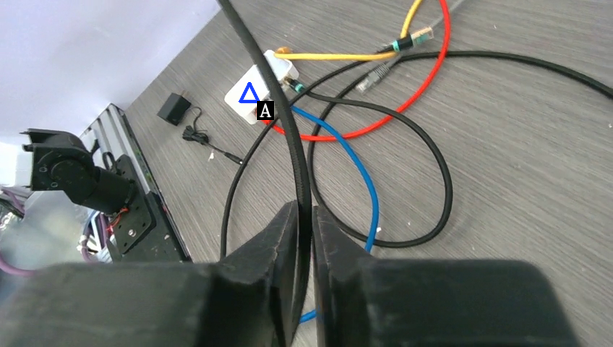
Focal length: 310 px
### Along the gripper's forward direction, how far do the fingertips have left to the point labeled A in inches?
11.6

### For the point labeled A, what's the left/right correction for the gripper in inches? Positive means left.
+3.3

